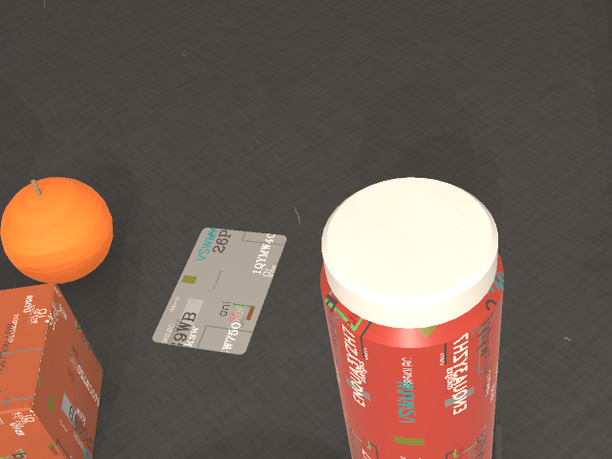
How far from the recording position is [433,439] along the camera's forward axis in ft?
0.98

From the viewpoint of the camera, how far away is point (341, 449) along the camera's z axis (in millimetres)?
380

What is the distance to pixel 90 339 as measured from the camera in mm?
446

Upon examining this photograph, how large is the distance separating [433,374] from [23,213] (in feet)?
0.88

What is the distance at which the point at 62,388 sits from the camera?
0.37m

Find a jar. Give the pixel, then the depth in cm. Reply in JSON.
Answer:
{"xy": [414, 319], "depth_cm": 25.1}

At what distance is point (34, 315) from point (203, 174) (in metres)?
0.19

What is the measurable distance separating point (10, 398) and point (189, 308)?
0.434 feet

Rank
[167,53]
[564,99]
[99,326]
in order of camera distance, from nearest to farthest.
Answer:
[99,326] < [564,99] < [167,53]

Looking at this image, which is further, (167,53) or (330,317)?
(167,53)

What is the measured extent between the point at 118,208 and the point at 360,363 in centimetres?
28.5

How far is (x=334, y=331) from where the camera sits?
0.918ft

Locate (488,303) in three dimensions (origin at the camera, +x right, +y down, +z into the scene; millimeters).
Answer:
(59, 24, 264)

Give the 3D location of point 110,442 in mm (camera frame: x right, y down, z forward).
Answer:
(-96, 105, 399)

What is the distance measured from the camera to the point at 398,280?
252 mm

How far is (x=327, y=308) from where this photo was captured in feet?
0.90

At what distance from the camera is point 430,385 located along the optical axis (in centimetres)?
27.3

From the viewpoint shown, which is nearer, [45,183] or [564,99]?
[45,183]
